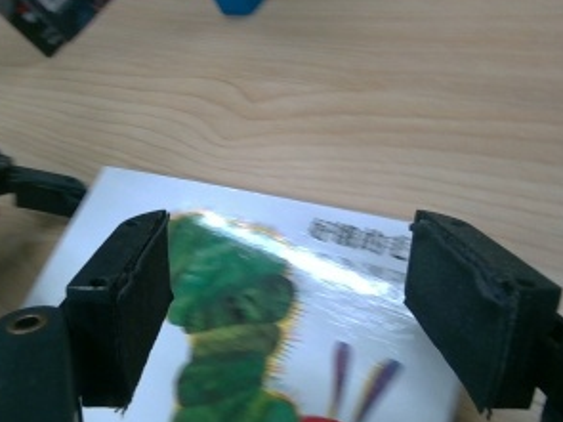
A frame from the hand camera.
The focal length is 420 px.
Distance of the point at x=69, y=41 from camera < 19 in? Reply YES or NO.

YES

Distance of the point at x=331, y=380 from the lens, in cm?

~12.5 cm

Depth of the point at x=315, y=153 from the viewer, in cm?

~18.3 cm

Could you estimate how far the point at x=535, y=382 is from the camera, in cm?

~6.8 cm

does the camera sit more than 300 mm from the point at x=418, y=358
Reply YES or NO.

NO

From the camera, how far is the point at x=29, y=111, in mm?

~312 mm

